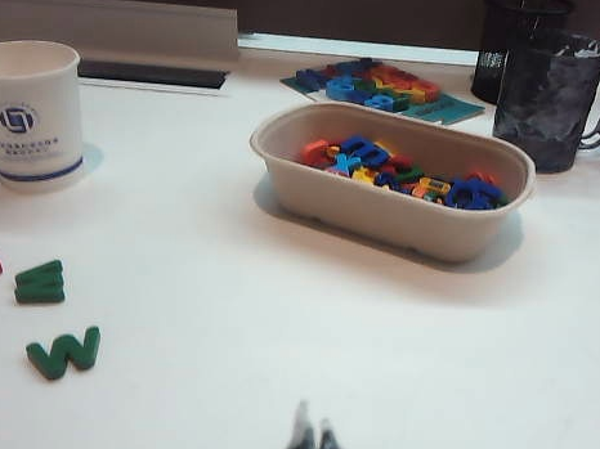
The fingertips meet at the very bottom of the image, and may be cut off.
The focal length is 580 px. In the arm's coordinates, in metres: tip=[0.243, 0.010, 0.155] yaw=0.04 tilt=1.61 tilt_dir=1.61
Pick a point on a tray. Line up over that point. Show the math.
Tray: pixel (388, 207)
Where the gripper would land: below the picture
Offset right in the picture ≈ 0.022 m
Offset up in the picture ≈ 0.244 m
Picture right, in the arm's axes = (cos(yaw), sin(yaw)) = (cos(0.04), sin(0.04)) = (0.999, 0.040)
Picture up, in the arm's axes = (-sin(yaw), cos(yaw)) = (-0.040, 0.999)
Move = offset right × picture right + offset up × picture up = 0.022 × (0.999, 0.040) + 0.244 × (-0.040, 0.999) = (0.012, 0.245) m
New position = tip + move = (0.243, 0.010) + (0.012, 0.245) = (0.255, 0.255) m
Distance to move = √(0.012² + 0.245²) = 0.245 m
Lined up already (within 0.02 m)? 0.245 ≥ 0.02, so no
